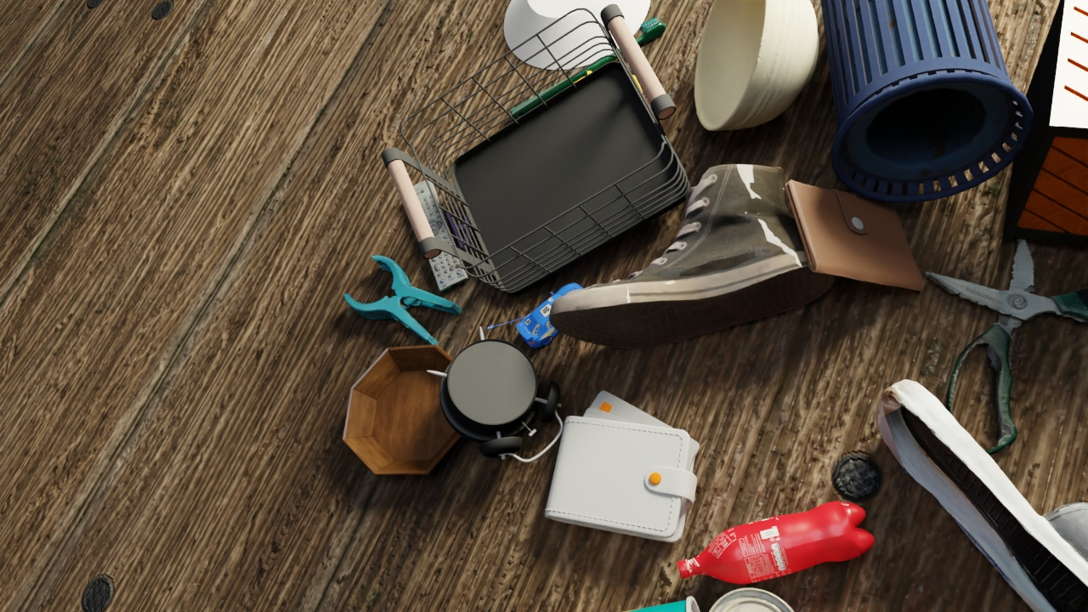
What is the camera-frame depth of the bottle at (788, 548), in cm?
58.1
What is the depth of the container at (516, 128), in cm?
70.4
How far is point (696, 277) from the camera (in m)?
0.63
